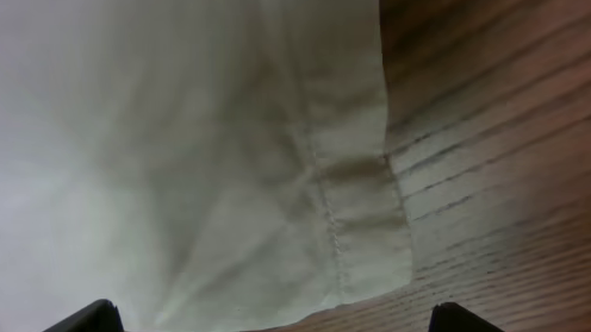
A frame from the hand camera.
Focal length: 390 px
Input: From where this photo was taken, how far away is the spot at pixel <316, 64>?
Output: roughly 12.0 cm
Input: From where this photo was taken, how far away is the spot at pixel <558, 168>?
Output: roughly 13.0 cm
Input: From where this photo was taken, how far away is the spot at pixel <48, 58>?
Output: roughly 12.4 cm
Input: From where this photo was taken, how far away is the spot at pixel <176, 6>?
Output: roughly 11.4 cm
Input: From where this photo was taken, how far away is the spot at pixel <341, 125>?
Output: roughly 12.8 cm
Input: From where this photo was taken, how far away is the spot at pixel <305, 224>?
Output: roughly 14.7 cm
